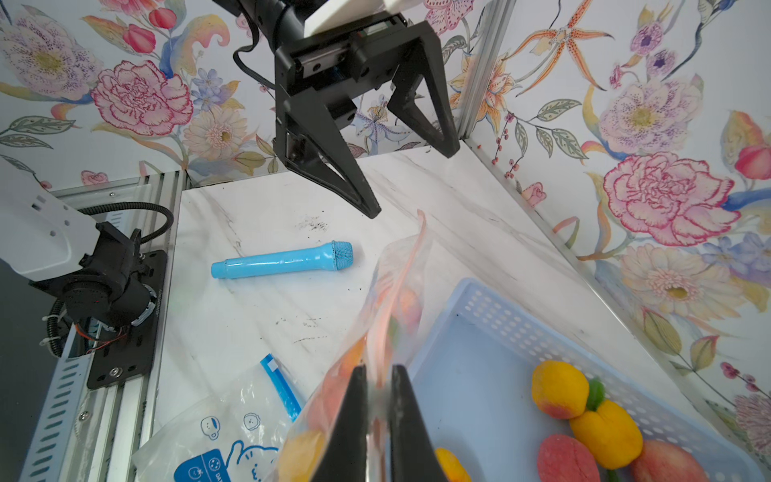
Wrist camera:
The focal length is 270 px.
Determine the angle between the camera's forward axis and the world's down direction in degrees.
38 deg
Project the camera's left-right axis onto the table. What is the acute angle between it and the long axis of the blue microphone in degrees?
7 deg
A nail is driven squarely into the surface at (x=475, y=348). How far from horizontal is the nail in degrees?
88 deg
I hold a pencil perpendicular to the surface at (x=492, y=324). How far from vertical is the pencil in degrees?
84 deg
